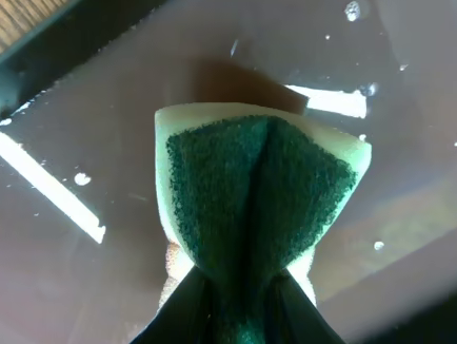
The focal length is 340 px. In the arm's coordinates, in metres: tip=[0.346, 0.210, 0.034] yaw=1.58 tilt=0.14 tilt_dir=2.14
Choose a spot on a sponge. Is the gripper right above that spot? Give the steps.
Sponge: at (254, 192)
Going straight down, the gripper lands at: (235, 276)
Gap right in the picture ≈ 0.004 m
Gap up in the picture ≈ 0.027 m
Picture right, in the arm's axes = (cos(yaw), sin(yaw)) = (cos(1.58), sin(1.58)) = (-0.009, 1.000)
Picture up, in the arm's axes = (-sin(yaw), cos(yaw)) = (-1.000, -0.009)
Move = gap right * picture right + gap up * picture up = 0.004 * (-0.009, 1.000) + 0.027 * (-1.000, -0.009) = (-0.027, 0.004) m
Goal = tip + move = (0.346, 0.210) + (-0.027, 0.004) = (0.319, 0.214) m
Length of the move = sqrt((-0.027)^2 + 0.004^2) = 0.027 m
Lined up (within 0.02 m)? 0.027 >= 0.02, so no
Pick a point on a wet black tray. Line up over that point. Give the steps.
Wet black tray: at (428, 101)
Going straight down, the gripper lands at: (235, 276)
Gap right in the picture ≈ 0.070 m
Gap up in the picture ≈ 0.040 m
Picture right, in the arm's axes = (cos(yaw), sin(yaw)) = (cos(1.58), sin(1.58)) = (-0.009, 1.000)
Picture up, in the arm's axes = (-sin(yaw), cos(yaw)) = (-1.000, -0.009)
Move = gap right * picture right + gap up * picture up = 0.070 * (-0.009, 1.000) + 0.040 * (-1.000, -0.009) = (-0.041, 0.070) m
Goal = tip + move = (0.346, 0.210) + (-0.041, 0.070) = (0.305, 0.280) m
Length of the move = sqrt((-0.041)^2 + 0.070^2) = 0.081 m
Already lined up (within 0.02 m)? 0.081 >= 0.02, so no
